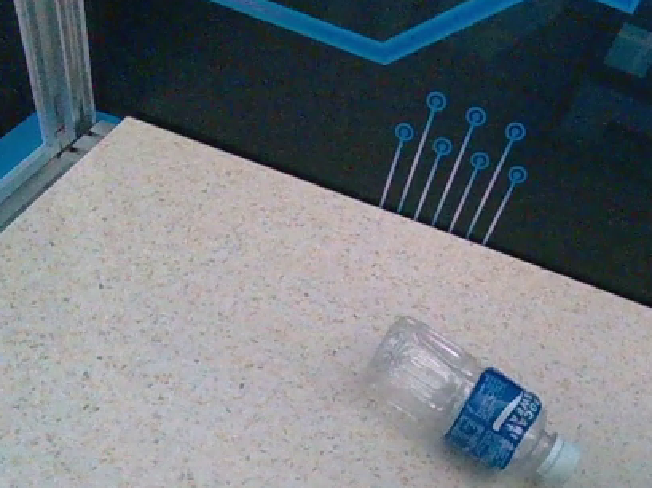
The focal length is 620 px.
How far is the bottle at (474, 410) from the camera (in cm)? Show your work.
True size ≈ 16.0 cm
Edge pixels: (378, 349), (571, 473)
Size in pixels = √((571 − 378)² + (473 − 349)²) = 229 px
Distance from the camera = focal length × true size ÷ size in pixels = 620 × 16.0 ÷ 229 = 43.3 cm
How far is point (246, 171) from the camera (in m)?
0.599
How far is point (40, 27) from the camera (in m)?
0.531
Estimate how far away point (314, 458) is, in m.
0.427
